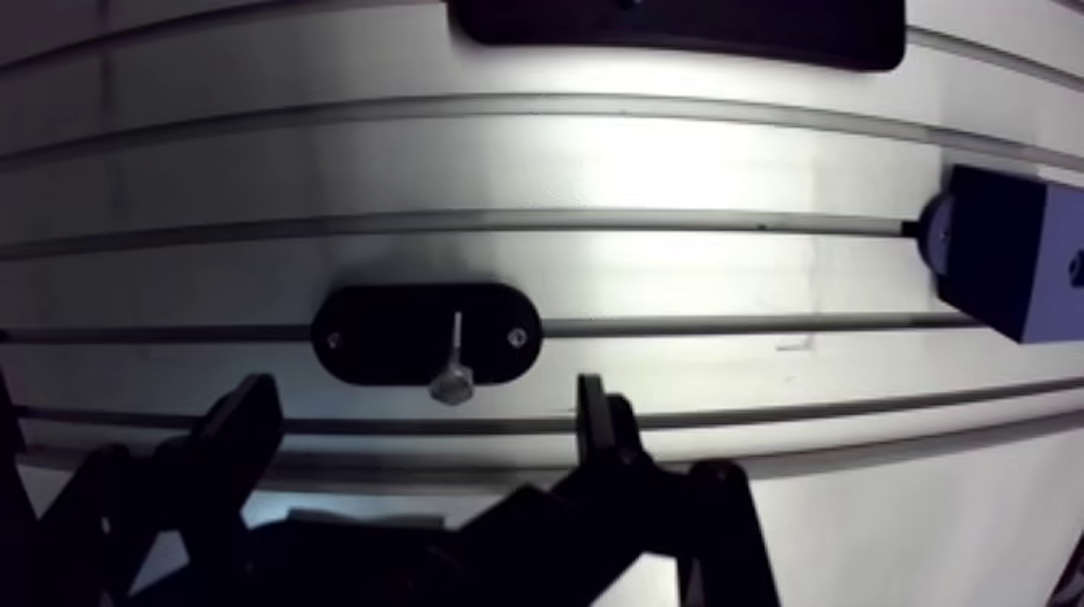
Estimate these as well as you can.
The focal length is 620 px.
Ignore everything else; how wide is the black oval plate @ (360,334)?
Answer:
4.4 centimetres.
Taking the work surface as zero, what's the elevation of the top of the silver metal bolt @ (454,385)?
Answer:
5.2 centimetres.
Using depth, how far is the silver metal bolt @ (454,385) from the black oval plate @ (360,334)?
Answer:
6.1 centimetres.
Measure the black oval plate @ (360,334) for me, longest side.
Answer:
10.3 centimetres.
